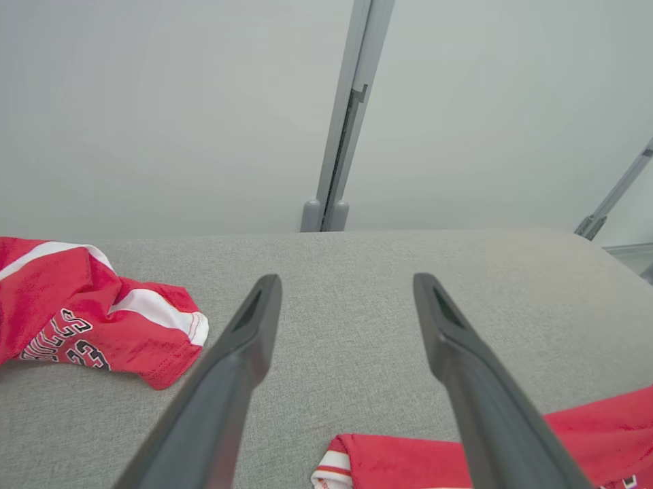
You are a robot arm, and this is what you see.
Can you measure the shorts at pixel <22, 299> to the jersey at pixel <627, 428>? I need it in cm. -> 53.5
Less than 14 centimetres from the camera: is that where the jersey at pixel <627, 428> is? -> no
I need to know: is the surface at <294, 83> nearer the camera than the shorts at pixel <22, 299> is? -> no
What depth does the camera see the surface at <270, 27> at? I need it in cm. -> 56.0
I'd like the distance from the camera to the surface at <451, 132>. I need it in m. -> 0.772
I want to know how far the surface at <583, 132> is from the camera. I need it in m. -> 0.872
